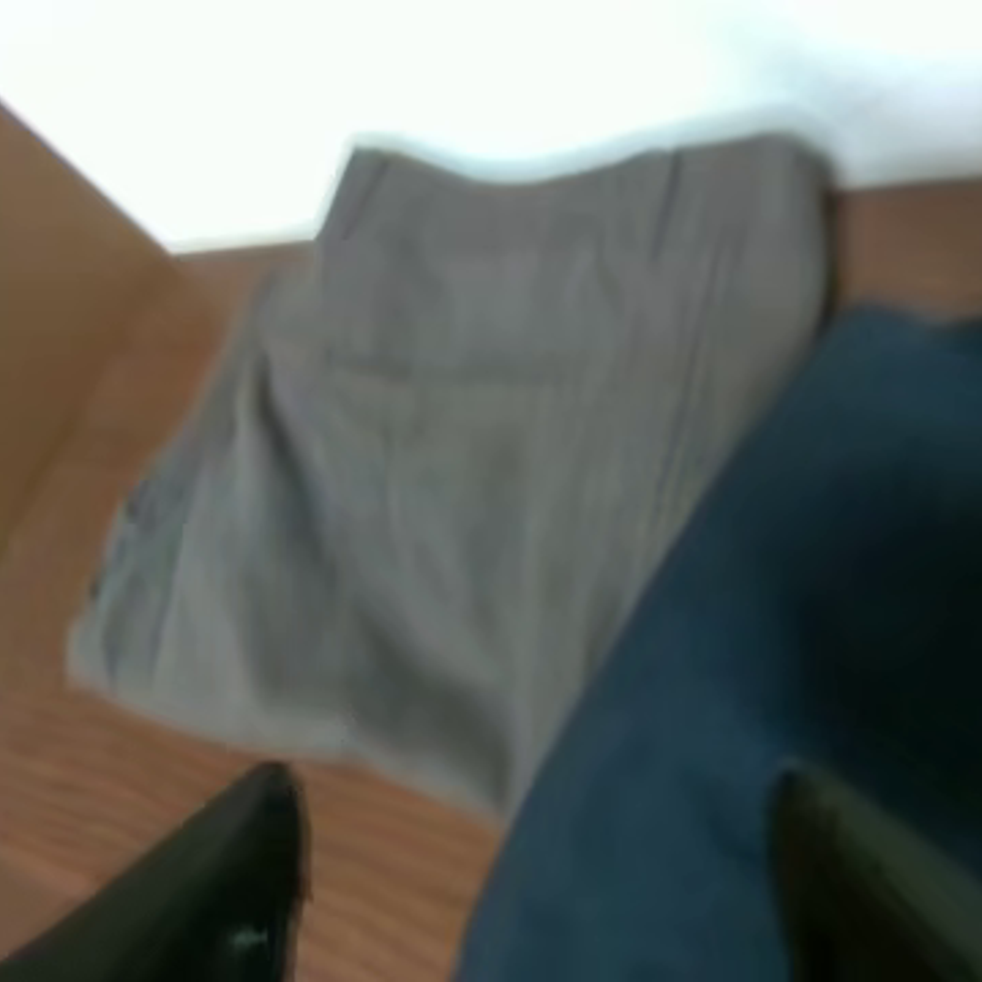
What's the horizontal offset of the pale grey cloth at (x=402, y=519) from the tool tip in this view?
5.2cm left.

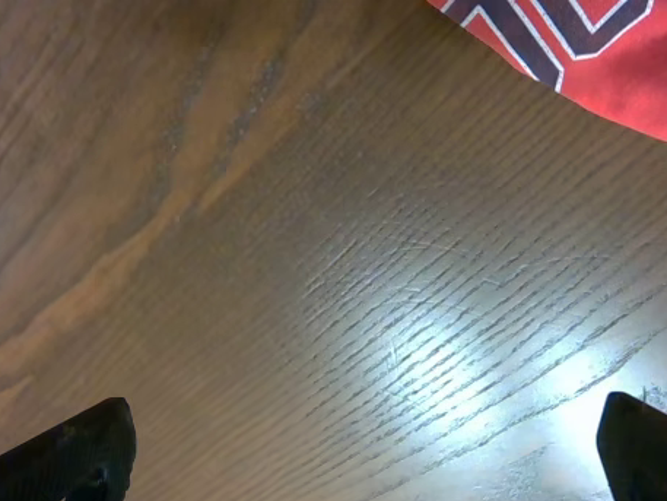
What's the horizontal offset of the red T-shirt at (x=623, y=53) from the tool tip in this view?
8.6cm right.

